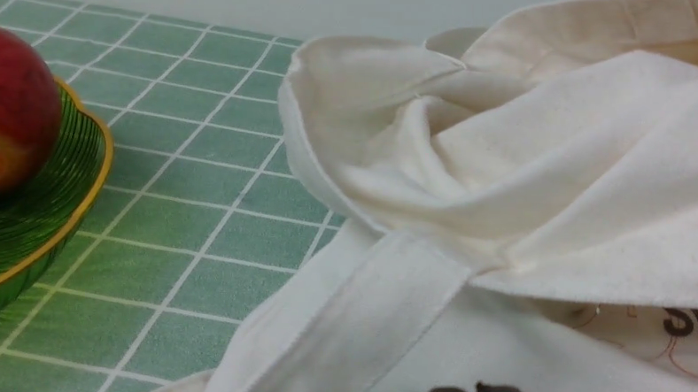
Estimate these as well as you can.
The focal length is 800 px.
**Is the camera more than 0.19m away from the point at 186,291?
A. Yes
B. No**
A.

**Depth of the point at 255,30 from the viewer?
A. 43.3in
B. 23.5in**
B.

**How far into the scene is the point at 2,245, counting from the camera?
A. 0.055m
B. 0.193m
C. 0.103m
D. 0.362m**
D.

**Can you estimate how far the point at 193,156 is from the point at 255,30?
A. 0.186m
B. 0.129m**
A.

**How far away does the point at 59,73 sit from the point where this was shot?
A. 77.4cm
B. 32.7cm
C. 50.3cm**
C.

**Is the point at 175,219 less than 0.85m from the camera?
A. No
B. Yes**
B.

